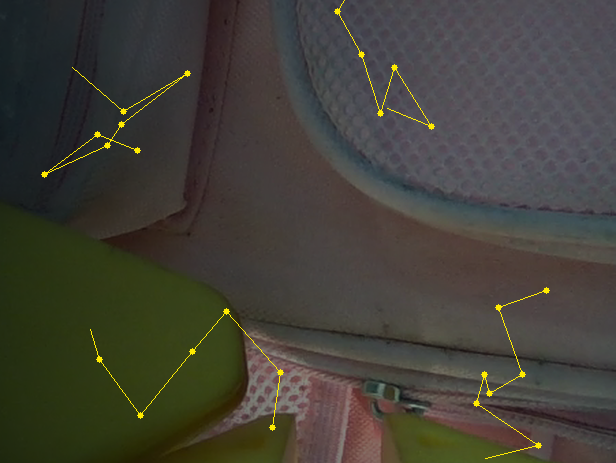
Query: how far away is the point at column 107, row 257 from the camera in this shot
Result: 6 centimetres.
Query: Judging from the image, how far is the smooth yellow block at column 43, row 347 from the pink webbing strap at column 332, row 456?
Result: 8 centimetres.
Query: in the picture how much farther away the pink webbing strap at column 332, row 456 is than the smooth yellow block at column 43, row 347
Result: 6 centimetres.
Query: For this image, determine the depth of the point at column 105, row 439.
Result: 6 centimetres.
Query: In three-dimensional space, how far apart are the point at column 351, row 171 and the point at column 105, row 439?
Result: 5 centimetres.
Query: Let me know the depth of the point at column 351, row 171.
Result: 9 centimetres.
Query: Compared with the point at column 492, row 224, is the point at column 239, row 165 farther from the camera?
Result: Yes.
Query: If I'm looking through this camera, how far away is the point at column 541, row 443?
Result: 10 centimetres.
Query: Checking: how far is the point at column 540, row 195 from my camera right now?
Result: 8 centimetres.
